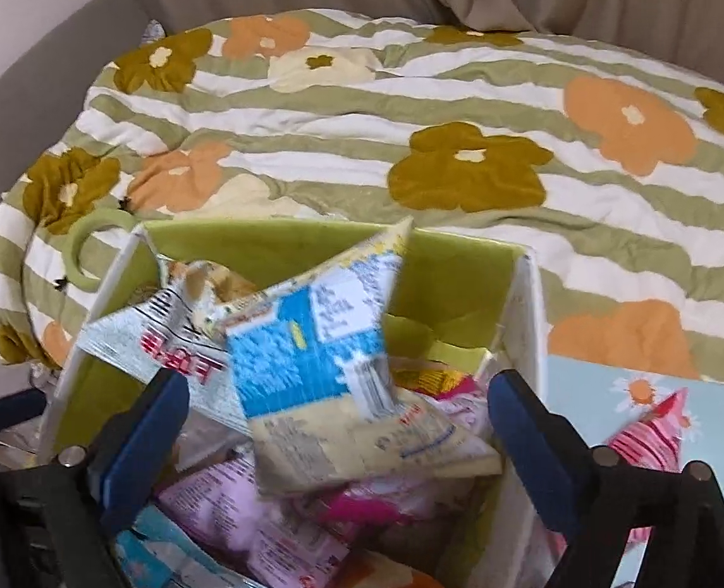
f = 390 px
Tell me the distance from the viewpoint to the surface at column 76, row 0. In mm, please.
736 millimeters
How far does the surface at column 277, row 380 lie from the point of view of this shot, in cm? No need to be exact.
13 centimeters
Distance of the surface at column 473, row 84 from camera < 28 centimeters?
no
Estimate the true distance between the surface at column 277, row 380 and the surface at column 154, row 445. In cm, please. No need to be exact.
5 centimeters
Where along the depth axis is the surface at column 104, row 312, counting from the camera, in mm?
229 millimeters
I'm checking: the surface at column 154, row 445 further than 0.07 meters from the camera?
yes
